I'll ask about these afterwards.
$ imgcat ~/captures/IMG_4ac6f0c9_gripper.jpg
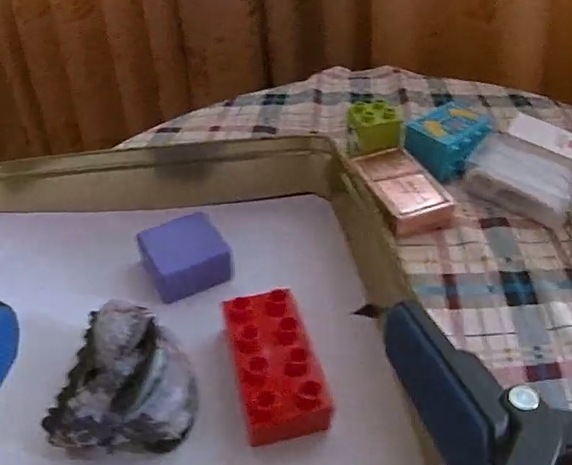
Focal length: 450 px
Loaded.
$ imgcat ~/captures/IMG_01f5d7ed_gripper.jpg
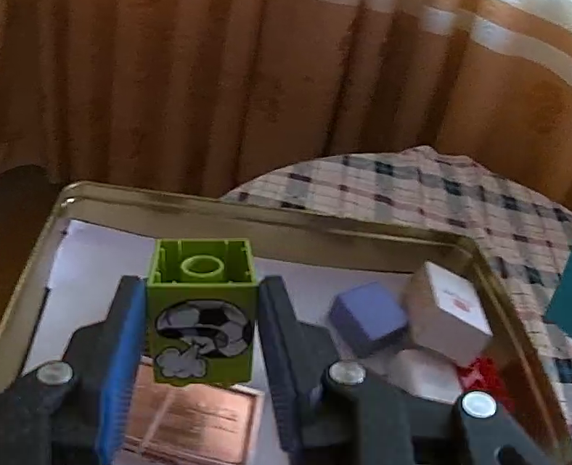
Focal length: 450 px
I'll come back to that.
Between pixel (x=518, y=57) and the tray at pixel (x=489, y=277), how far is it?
39.4 centimetres
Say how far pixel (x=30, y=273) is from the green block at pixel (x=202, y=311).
11.7 centimetres
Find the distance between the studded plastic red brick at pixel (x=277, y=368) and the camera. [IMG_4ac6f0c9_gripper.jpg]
16.5 centimetres
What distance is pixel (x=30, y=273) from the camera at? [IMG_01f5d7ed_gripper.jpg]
18.6 centimetres
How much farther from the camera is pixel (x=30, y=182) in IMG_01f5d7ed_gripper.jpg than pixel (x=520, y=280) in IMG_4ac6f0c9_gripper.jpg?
91.3 centimetres
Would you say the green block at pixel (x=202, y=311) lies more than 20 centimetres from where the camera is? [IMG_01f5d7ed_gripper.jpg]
no
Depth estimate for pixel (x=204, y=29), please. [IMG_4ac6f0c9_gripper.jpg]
57.1 centimetres
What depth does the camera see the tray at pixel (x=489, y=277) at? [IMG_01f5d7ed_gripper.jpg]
28.9 centimetres
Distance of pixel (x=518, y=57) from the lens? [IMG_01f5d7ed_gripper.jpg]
52.0 centimetres
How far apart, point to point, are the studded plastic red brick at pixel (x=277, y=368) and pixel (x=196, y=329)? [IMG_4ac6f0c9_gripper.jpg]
5.3 centimetres
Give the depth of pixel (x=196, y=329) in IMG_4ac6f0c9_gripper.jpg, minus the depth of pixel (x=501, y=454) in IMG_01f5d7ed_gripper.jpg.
13.5 centimetres
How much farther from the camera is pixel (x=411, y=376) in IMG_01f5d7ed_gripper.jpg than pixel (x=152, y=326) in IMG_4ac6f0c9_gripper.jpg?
6.9 centimetres
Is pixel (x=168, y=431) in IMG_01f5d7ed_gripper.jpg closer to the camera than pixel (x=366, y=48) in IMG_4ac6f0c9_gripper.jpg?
yes
